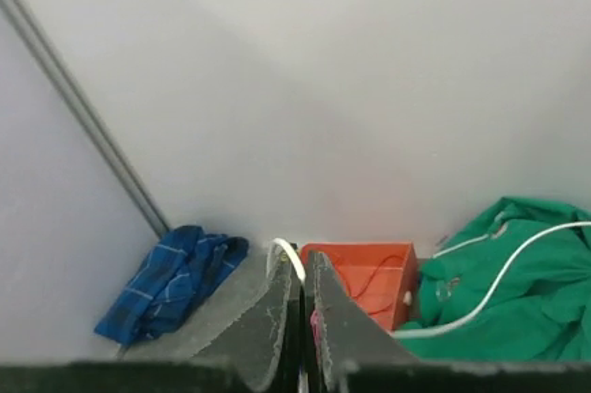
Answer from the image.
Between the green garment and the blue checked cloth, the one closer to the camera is the green garment.
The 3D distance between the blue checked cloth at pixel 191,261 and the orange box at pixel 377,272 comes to 0.354 meters.
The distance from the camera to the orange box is 0.908 meters.
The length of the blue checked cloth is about 0.261 meters.
